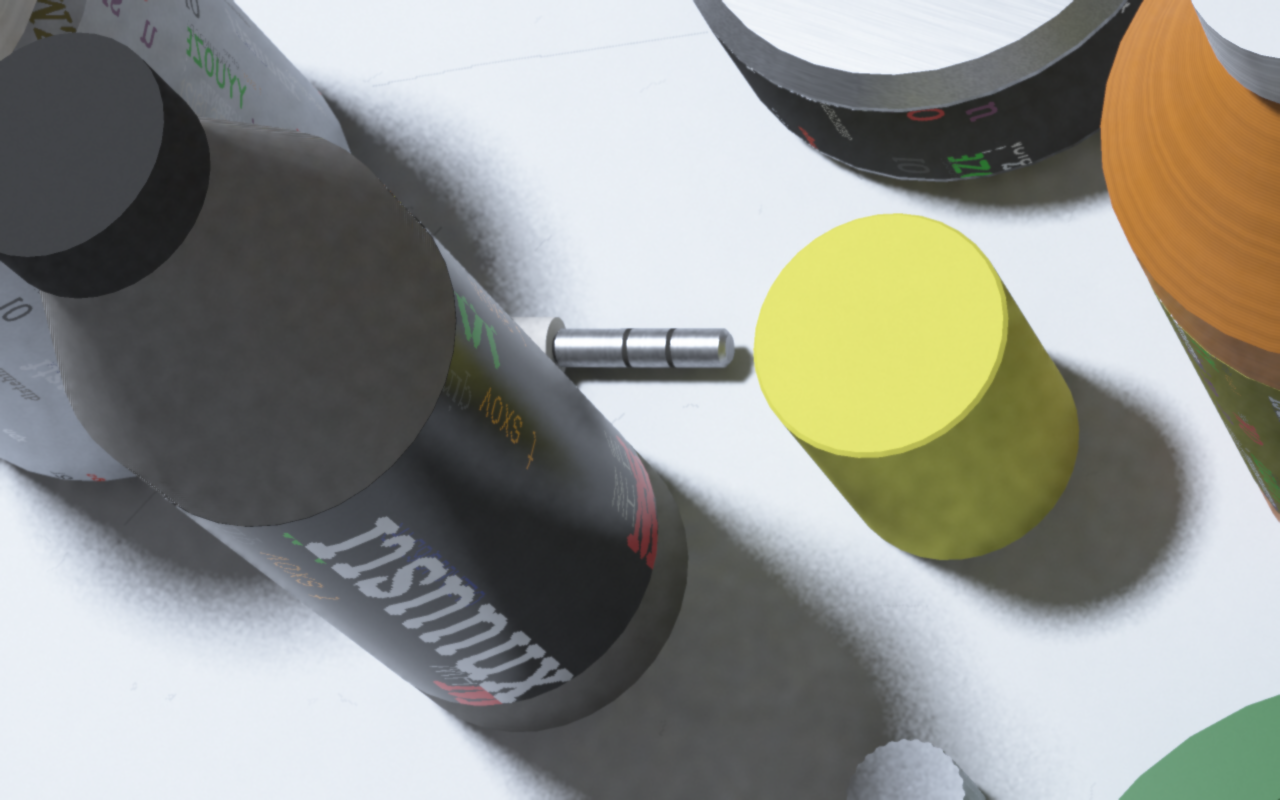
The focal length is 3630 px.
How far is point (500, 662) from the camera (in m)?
0.55
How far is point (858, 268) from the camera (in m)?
0.53
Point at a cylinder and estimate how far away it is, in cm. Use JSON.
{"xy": [917, 385], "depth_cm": 52.4}
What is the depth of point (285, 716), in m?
0.59
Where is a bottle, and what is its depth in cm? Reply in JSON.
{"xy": [332, 392], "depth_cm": 47.0}
